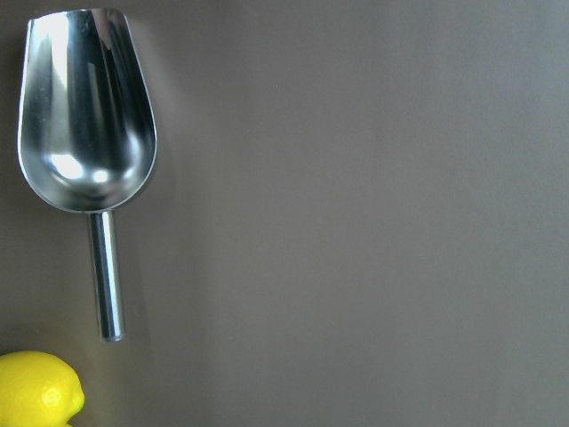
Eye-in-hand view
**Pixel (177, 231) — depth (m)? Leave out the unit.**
0.341

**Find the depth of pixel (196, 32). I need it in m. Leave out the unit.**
0.307

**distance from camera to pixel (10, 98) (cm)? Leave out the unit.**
31.7

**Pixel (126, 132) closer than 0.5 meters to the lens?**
yes

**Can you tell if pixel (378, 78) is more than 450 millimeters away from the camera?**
no

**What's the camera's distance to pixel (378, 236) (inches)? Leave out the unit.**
13.5

